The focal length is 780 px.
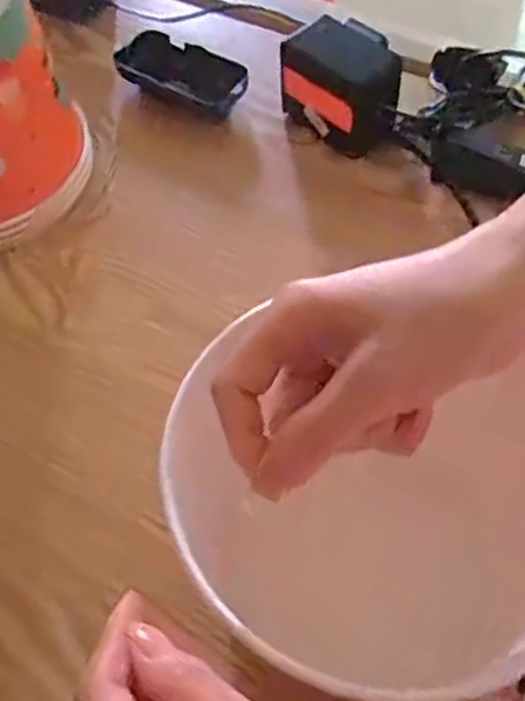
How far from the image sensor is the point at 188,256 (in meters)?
0.525

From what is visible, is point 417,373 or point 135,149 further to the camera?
point 135,149

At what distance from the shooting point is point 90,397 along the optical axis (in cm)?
46.7

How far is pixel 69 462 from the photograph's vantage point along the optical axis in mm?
448

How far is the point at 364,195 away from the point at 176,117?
0.509 feet

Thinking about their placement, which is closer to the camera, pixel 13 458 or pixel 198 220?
pixel 13 458

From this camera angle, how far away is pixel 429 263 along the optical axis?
0.875 feet

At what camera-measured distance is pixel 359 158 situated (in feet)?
1.859

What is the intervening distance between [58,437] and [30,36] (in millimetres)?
247

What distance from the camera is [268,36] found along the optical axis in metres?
0.634

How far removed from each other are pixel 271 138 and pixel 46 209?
175 millimetres

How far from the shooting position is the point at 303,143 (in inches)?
22.40

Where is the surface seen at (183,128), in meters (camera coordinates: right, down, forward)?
(-0.060, -0.168, 0.569)

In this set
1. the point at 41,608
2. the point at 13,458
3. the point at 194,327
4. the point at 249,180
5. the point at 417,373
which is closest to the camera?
the point at 417,373

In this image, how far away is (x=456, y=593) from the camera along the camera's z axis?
0.342m

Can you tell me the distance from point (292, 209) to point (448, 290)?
11.63 inches

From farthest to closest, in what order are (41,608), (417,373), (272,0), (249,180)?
(272,0) > (249,180) > (41,608) > (417,373)

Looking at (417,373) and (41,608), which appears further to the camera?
(41,608)

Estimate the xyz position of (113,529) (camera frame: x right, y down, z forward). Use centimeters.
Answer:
(-8.2, 9.6, 43.1)

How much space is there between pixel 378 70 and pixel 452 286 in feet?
1.040

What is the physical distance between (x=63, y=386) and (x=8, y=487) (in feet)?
0.218

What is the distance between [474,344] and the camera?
0.266 meters

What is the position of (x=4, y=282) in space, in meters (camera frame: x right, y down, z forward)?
(-0.170, -0.046, 0.500)
